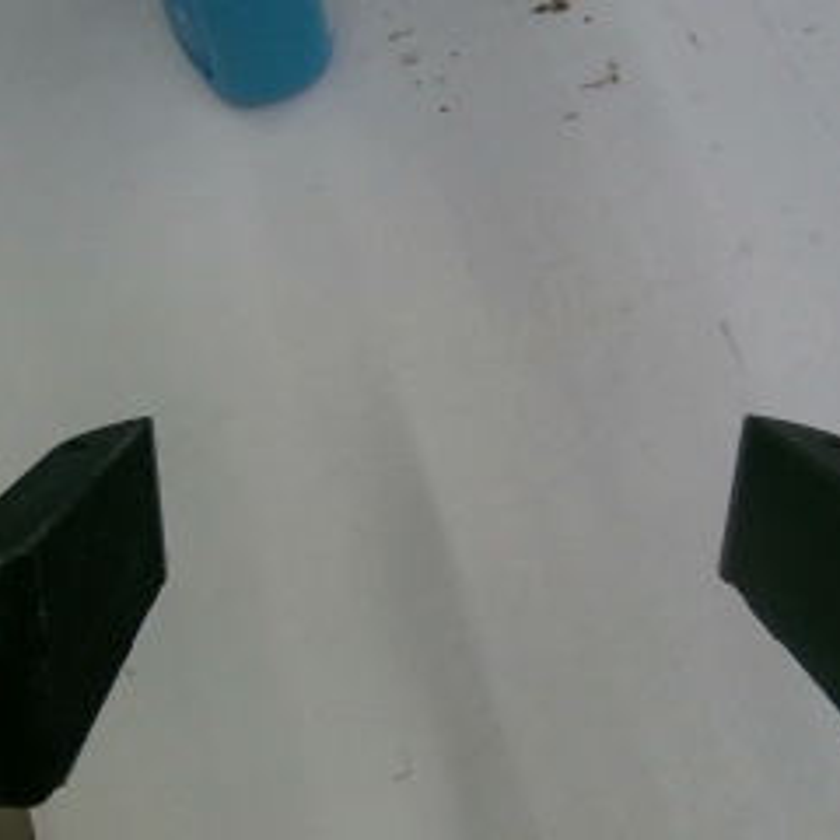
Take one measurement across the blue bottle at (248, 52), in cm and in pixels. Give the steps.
Real size ≈ 4.5 cm
Edges: (187, 52), (330, 52)
Apparent size = 330 - 187 = 143 px
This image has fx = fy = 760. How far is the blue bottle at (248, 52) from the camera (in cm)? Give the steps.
Distance = focal length × real size / apparent size = 760 × 4.5 / 143 = 23.9 cm
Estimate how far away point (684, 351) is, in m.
0.228
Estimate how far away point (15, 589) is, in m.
0.067
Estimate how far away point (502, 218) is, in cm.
24.0
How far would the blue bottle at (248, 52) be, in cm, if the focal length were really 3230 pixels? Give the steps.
Distance = focal length × real size / apparent size = 3230 × 4.5 / 143 = 101.6 cm
